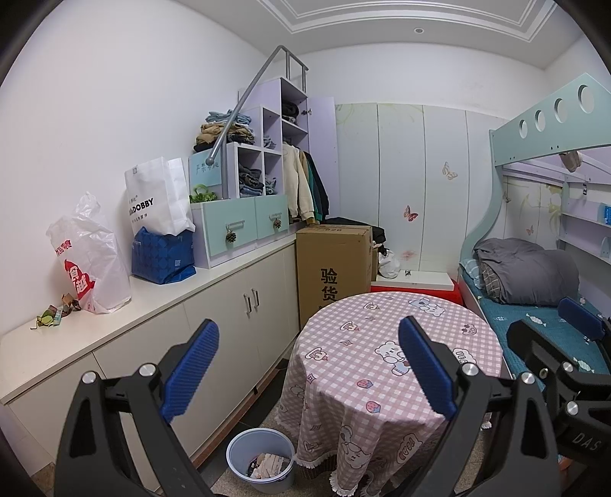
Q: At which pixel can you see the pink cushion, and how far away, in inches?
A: Not in this picture.
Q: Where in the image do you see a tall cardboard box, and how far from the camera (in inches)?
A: (332, 268), 56.9 inches
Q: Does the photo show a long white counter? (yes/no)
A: Yes.
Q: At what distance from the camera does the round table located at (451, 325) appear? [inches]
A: 22.8 inches.
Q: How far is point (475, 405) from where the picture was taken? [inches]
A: 1.9 inches.
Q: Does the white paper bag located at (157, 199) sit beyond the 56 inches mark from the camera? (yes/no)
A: No.
